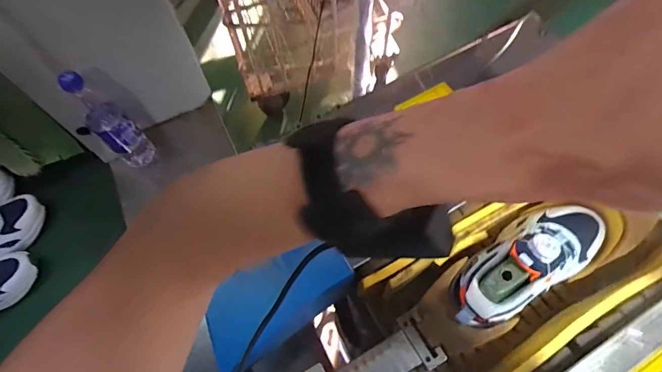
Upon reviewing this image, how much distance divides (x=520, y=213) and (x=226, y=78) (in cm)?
121.2

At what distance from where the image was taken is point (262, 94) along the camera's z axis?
4.527 ft

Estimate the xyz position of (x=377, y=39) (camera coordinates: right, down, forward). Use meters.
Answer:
(0.173, -0.542, 1.443)

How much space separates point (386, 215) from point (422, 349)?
0.890 ft

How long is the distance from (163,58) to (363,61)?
62.9 centimetres

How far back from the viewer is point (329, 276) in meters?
0.41

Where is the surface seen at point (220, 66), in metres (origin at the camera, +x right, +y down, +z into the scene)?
(-0.399, -0.430, 1.402)

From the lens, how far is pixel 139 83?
29.17 inches

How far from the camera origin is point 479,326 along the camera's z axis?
17.10 inches

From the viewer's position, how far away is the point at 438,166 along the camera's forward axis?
162mm

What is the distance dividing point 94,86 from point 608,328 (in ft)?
2.44

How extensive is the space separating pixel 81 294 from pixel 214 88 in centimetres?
131.5

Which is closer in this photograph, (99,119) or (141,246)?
(141,246)

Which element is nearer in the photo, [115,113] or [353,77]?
[115,113]

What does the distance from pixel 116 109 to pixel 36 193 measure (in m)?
0.24

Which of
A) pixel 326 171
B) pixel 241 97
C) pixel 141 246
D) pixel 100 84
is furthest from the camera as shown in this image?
pixel 241 97

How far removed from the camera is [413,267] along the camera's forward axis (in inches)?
16.77

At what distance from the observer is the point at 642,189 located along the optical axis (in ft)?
0.43

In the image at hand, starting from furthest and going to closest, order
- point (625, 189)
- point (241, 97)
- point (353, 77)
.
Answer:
point (241, 97) → point (353, 77) → point (625, 189)

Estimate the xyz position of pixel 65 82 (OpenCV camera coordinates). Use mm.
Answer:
(-375, -146, 551)

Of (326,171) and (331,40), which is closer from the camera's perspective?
(326,171)

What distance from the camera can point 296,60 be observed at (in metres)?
1.36

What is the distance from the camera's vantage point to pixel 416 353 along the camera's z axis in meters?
0.40
